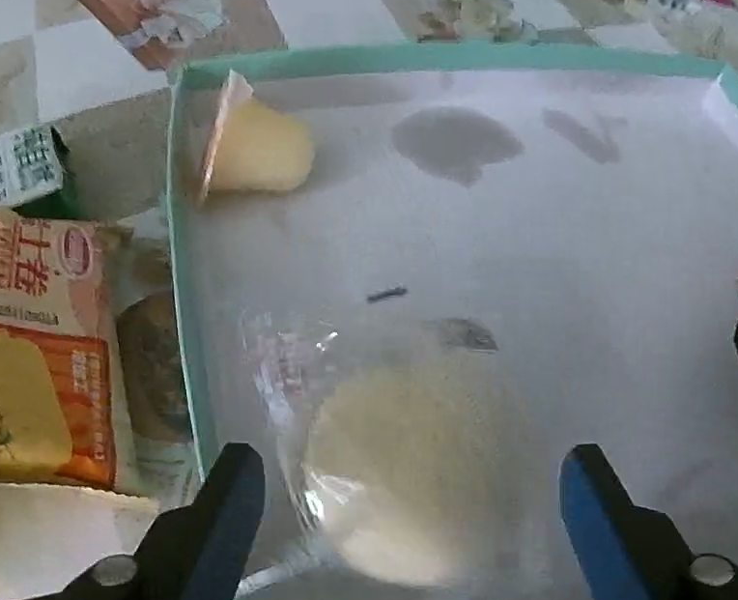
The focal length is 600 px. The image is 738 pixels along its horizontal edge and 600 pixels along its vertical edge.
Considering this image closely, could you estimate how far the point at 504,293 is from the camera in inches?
8.25

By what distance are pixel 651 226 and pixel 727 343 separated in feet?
0.202

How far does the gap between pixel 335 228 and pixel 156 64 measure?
0.128 metres

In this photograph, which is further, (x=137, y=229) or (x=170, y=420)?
(x=137, y=229)

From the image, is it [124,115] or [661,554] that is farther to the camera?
[124,115]

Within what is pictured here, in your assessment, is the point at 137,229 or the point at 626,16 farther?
the point at 626,16

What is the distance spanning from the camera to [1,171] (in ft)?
0.601

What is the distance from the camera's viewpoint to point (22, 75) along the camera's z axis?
0.236m

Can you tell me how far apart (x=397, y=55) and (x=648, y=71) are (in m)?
0.141

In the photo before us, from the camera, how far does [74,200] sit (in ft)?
0.644

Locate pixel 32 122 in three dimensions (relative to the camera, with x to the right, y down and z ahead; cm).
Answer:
(-15.1, -7.9, 22.6)

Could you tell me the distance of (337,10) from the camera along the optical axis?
0.291m

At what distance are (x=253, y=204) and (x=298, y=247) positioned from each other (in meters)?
0.025

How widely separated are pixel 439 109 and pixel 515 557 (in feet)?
0.621

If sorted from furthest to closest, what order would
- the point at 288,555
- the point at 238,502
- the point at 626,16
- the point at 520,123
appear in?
the point at 626,16, the point at 520,123, the point at 288,555, the point at 238,502

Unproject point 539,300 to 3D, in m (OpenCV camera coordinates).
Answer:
(0.062, 0.000, 0.210)

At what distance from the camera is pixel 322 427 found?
0.456 ft

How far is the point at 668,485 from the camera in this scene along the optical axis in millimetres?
176

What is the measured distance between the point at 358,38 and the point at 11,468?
0.249 m

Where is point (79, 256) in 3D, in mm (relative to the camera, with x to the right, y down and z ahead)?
(-87, -13, 164)

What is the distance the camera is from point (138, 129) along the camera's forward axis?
233 millimetres

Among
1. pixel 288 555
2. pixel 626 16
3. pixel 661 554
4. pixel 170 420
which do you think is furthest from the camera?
pixel 626 16

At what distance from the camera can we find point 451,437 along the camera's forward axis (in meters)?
0.137
